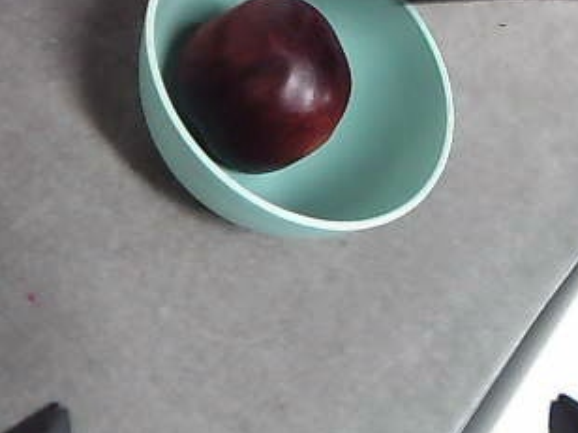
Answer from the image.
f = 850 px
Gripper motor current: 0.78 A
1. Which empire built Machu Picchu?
The Inca Empire built Machu Picchu.
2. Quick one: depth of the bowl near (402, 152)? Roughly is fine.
Maybe 33 cm.
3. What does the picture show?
The picture shows a dark red, round, fruit-like object in a teal bowl on a grey surface.
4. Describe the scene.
A light teal bowl sits on a grey surface, holding a shiny, dark red round object that looks like a fruit. Dark tips, likely the gripper's, show at the bottom corners. A bright white area is visible at the lower right, beyond the edge of the grey surface.
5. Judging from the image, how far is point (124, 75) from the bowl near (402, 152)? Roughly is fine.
I'd say 11 cm.
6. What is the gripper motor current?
The gripper motor current is 0.78 A.
